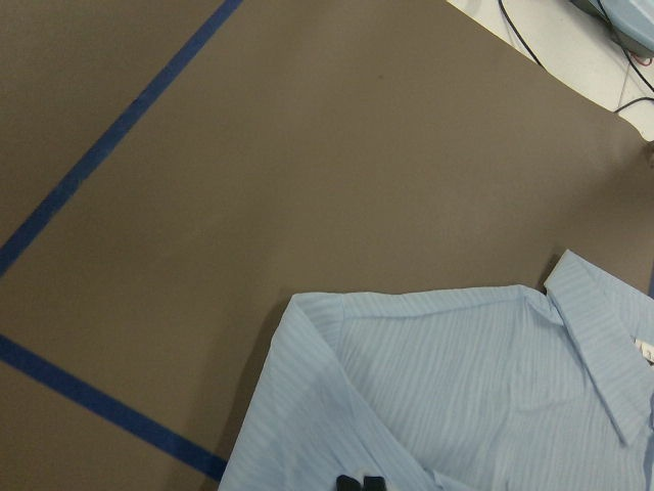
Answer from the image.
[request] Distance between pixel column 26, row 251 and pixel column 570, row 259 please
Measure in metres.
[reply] 0.364 m
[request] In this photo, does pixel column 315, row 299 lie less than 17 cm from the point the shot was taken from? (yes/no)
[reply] no
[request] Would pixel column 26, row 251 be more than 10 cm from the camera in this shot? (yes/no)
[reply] yes
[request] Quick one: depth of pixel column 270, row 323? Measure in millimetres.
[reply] 280 mm from the camera.
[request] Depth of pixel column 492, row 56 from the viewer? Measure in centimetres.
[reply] About 41.5 cm.
